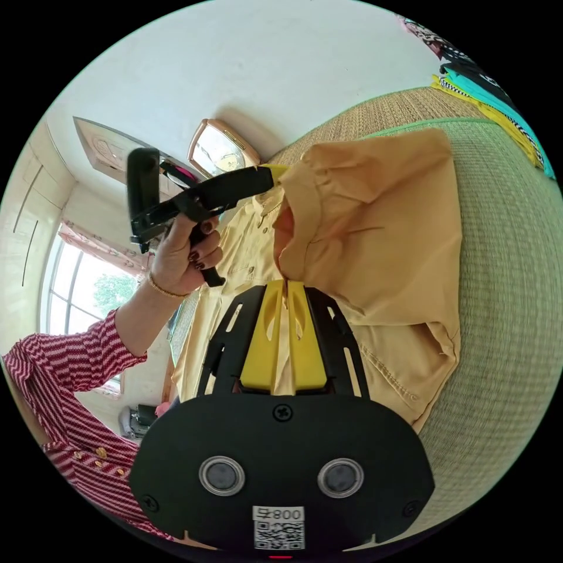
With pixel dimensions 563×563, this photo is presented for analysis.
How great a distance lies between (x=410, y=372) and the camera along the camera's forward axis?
0.094m

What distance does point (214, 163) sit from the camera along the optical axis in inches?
26.81

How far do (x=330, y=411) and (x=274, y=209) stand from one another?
0.383m

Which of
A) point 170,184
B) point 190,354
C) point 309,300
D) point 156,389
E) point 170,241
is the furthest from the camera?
point 156,389

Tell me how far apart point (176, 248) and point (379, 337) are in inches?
8.47

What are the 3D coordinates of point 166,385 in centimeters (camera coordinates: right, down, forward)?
(-214.8, 181.8, 221.8)

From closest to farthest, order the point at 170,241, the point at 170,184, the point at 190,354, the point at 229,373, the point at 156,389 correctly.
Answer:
the point at 229,373 → the point at 170,241 → the point at 190,354 → the point at 170,184 → the point at 156,389

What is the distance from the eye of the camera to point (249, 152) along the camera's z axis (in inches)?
22.14

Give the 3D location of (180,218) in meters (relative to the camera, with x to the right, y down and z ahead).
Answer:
(-0.098, -0.064, 0.131)

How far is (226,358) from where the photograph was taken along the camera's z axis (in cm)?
6.6

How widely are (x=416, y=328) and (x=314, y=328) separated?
3.72 inches

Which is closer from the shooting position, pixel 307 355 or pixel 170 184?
pixel 307 355

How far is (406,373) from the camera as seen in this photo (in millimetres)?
96

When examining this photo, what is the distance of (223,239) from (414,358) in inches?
24.50

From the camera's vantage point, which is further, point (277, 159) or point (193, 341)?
point (277, 159)

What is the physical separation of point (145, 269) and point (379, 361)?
2944 millimetres

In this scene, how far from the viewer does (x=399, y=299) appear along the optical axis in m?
0.122

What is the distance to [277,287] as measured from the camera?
0.365ft

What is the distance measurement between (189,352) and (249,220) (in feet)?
1.455

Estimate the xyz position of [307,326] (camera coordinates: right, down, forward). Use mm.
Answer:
(12, 21, 82)

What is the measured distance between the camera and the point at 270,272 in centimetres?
28.9

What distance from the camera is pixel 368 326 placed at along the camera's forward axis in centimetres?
13.9
